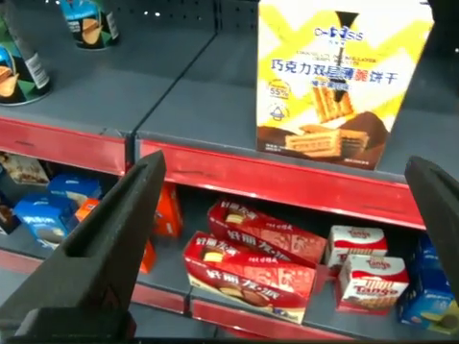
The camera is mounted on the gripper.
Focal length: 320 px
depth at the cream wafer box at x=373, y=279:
504 mm
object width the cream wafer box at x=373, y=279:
114 mm
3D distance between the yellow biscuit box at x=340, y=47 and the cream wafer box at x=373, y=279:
406 mm
